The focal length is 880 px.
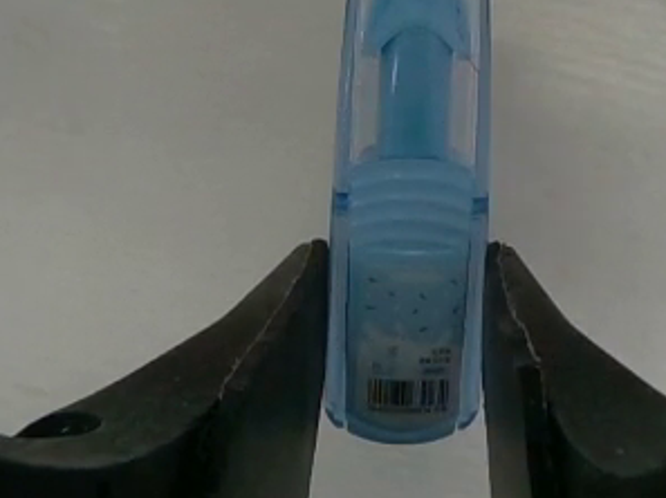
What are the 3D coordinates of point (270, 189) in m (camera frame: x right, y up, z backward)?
(-0.018, 0.018, -0.258)

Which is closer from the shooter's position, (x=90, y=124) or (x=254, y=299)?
(x=254, y=299)

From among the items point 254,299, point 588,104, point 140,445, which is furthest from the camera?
point 588,104

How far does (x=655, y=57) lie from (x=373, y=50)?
12.3 centimetres

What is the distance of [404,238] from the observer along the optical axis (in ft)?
0.439

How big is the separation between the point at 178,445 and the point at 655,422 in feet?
0.132

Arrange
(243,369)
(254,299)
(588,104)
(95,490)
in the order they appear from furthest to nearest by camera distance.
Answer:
(588,104) > (254,299) > (243,369) > (95,490)

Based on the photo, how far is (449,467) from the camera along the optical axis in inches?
10.05

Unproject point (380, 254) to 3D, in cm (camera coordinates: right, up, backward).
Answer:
(0.7, -0.1, -13.5)

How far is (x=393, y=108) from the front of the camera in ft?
0.428

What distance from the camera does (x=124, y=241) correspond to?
0.893 feet

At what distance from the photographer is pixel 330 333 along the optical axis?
0.141 m

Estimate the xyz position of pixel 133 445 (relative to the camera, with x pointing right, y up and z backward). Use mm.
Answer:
(-15, -15, -72)

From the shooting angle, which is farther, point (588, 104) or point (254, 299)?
point (588, 104)

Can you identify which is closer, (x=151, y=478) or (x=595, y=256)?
(x=151, y=478)

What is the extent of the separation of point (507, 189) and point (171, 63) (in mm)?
104

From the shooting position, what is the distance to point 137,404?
0.086 meters

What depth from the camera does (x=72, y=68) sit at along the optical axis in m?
0.269

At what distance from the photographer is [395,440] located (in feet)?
0.476

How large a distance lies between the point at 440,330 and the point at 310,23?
0.136m

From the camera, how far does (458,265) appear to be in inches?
5.32

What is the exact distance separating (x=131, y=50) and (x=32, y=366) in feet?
0.335

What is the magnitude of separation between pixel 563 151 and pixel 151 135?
0.395ft
